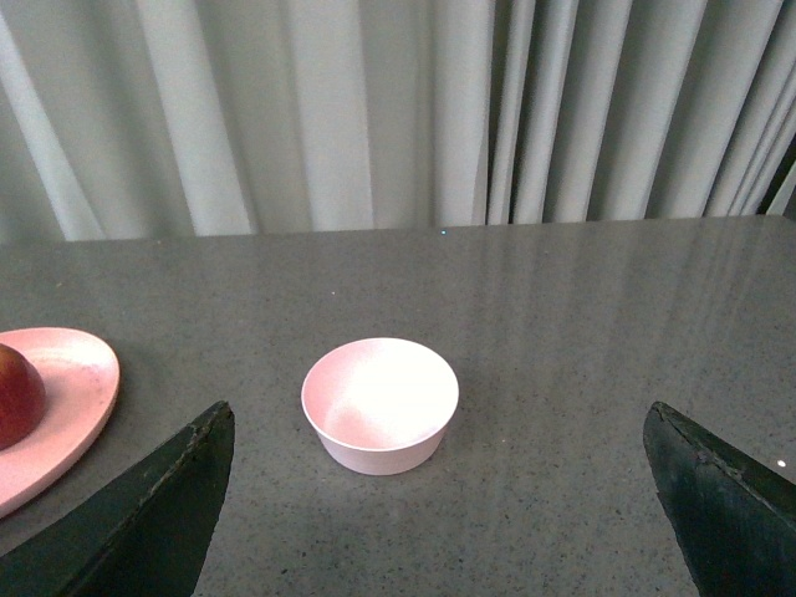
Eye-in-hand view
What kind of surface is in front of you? It's a flat, dark grey surface with fine speckles.
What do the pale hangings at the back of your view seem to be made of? They seem to be made of fabric.
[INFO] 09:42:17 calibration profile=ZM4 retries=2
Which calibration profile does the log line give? ZM4
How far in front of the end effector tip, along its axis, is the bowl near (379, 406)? 9.9 inches
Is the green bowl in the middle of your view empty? The bowl in the middle is empty, but it's pale pink rather than green.
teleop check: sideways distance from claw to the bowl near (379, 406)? left: 1.0 inches
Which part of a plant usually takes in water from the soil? The roots
